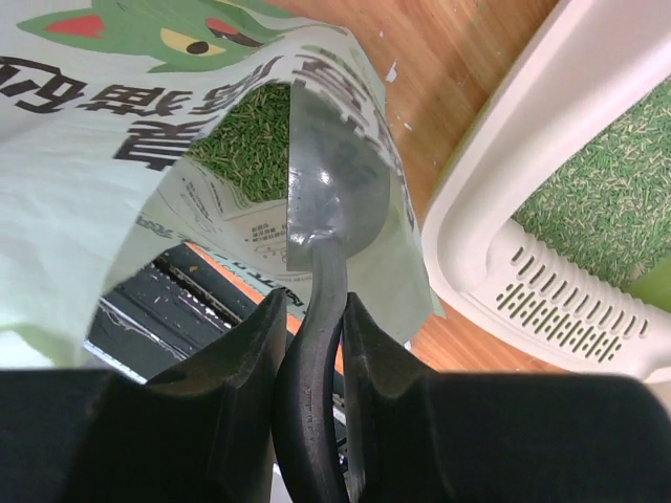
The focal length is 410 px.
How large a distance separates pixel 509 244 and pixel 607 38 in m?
0.13

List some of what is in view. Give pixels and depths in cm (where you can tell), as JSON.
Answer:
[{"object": "bag", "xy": [94, 147]}, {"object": "scoop", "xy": [336, 178], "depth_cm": 14.0}]

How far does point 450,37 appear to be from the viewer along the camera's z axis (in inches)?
11.68

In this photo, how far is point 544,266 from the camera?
29.0 cm

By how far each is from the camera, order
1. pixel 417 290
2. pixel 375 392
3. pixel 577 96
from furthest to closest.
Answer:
pixel 577 96
pixel 417 290
pixel 375 392

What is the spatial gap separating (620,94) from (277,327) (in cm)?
19.4

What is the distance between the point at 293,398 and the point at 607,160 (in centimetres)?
34.8

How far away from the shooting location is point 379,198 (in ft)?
0.49

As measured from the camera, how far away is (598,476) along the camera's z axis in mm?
28

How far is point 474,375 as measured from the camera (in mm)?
33

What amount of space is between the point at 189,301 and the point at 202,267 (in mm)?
40

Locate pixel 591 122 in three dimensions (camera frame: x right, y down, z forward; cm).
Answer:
(13.0, -6.3, 20.2)

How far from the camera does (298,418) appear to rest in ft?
0.32

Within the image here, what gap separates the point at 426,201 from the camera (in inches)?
13.92

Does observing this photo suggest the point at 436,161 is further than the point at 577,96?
Yes

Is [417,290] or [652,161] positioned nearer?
[417,290]

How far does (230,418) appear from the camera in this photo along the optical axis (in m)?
0.07

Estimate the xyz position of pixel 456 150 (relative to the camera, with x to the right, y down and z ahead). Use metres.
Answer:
(0.096, -0.076, 0.313)
